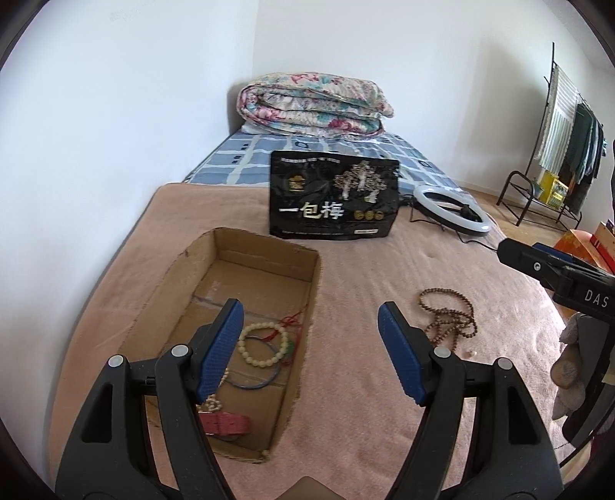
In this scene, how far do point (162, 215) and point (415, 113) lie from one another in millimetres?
1676

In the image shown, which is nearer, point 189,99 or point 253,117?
point 189,99

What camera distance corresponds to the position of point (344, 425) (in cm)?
19.2

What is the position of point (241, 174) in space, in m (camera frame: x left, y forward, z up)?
(0.195, 0.650, 0.199)

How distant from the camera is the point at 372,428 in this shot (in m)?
0.188

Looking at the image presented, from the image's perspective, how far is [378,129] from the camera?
1054 millimetres

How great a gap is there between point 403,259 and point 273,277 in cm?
23.7

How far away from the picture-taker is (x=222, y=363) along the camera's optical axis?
8.2 cm

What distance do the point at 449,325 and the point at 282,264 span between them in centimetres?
27.0

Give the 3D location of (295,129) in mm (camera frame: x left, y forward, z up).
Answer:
(65, 1027, 530)

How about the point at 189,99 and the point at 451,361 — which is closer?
the point at 451,361

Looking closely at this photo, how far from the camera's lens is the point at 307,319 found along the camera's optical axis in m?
0.254

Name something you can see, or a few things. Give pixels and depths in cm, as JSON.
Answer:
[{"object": "cardboard box", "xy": [185, 285], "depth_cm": 27.7}]

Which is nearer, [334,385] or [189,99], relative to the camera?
[334,385]

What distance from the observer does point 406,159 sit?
0.998 metres

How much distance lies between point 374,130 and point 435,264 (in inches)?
34.84

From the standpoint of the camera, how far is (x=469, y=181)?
1708mm

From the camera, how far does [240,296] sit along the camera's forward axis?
0.999 feet
